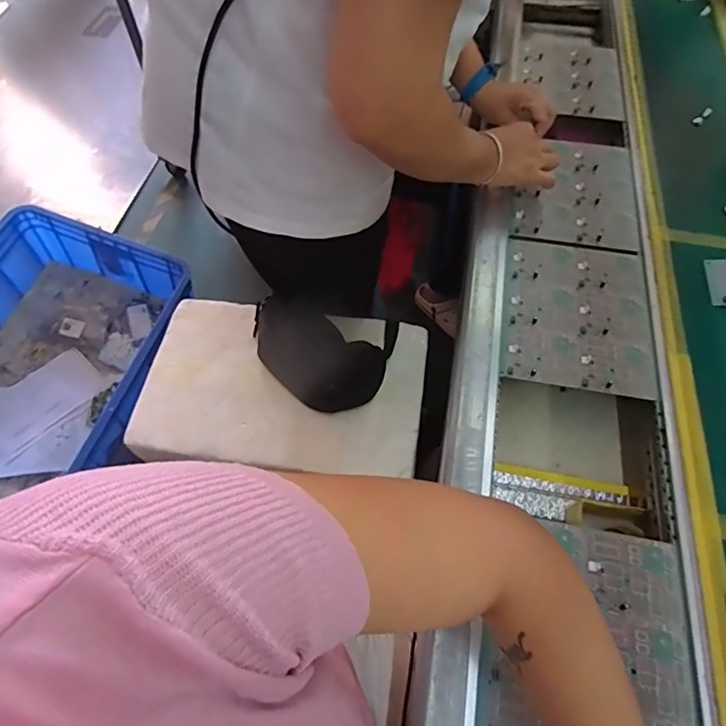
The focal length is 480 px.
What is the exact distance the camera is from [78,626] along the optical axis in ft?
0.524

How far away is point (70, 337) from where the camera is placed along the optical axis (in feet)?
3.718

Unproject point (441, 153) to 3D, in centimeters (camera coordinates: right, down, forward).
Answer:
(8.0, -21.2, 49.1)

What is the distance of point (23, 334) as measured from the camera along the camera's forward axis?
1.140 m

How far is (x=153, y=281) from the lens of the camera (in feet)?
3.948

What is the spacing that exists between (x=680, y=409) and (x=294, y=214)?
48.6cm

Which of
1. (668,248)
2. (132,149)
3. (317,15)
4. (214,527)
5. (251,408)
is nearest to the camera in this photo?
(214,527)

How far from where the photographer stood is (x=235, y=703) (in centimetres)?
18.9

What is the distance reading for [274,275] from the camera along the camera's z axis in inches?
31.91

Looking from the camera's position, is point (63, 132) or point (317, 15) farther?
point (63, 132)

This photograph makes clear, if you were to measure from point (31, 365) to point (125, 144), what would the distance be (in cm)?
118.5

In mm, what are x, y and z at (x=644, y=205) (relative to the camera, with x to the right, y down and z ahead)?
(397, -222, 682)

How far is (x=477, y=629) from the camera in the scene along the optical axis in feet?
1.386

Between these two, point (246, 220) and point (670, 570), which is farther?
point (246, 220)

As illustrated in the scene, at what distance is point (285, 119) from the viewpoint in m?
0.485

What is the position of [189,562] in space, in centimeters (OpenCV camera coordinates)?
(-6.4, 7.4, 18.0)

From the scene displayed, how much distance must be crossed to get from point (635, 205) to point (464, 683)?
64.3cm

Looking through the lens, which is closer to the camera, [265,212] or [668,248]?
[265,212]

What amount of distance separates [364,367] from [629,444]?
0.386 m

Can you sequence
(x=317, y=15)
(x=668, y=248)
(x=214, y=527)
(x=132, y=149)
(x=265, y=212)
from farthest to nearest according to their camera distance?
(x=132, y=149)
(x=668, y=248)
(x=265, y=212)
(x=317, y=15)
(x=214, y=527)

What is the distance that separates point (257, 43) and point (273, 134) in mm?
79

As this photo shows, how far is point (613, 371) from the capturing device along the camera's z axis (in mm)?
558

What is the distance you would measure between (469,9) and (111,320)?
99.4 centimetres
